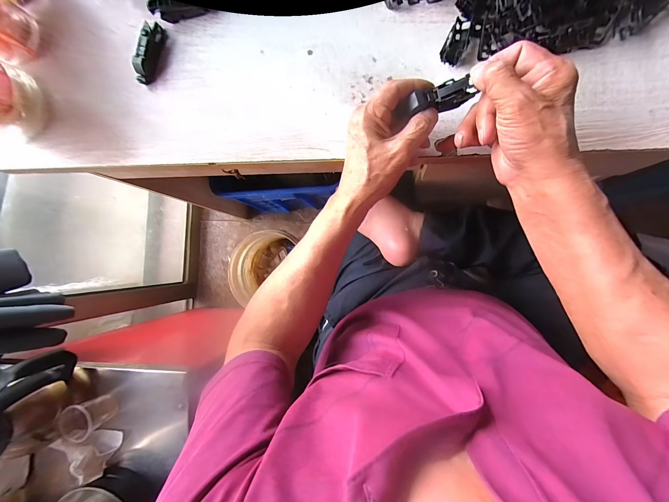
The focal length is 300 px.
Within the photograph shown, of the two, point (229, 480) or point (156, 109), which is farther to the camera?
point (156, 109)

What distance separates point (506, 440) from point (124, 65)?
0.592 m

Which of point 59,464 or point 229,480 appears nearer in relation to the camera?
point 229,480

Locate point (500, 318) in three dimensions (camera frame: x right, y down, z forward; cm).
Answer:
(18.7, 7.5, 33.3)

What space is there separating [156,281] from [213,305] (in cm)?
24.2

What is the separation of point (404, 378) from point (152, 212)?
1207 millimetres

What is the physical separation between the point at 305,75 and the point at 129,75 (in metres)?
0.248

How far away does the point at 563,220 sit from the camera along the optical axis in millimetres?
247

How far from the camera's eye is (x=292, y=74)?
0.379 meters

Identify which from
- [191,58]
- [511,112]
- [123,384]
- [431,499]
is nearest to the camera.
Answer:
[431,499]

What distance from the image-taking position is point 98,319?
1.084 m

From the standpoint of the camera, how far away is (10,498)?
1.571 ft

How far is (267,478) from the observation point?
184 millimetres

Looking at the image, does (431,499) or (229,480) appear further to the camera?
(229,480)

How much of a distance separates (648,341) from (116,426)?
2.217 feet

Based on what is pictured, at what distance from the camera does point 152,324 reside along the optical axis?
1045 millimetres

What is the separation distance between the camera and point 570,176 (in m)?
0.238

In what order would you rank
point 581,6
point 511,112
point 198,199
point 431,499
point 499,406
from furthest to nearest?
1. point 198,199
2. point 581,6
3. point 511,112
4. point 499,406
5. point 431,499

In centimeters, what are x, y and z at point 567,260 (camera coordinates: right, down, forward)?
(20.3, 0.9, 25.8)

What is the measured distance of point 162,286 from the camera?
1112mm

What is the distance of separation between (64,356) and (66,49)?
457 mm

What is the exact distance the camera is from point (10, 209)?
51.96 inches

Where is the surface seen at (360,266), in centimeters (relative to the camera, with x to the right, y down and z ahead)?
(4.8, 2.8, 53.4)
